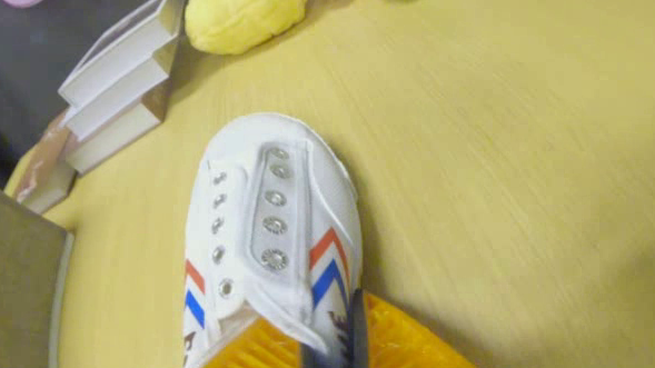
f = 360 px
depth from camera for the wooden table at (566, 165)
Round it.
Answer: Around 7 in.
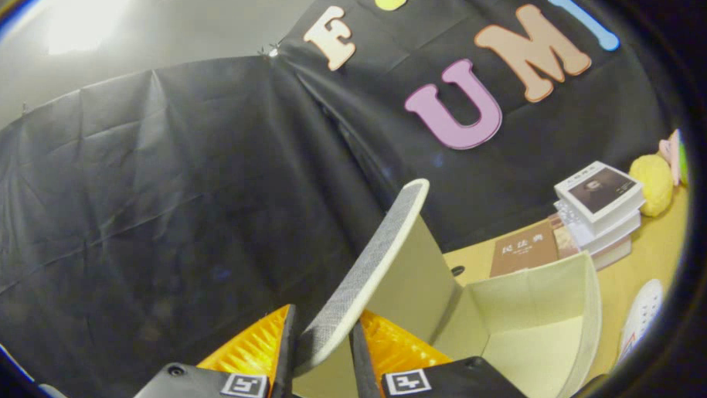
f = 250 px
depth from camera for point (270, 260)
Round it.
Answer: Around 28 in.
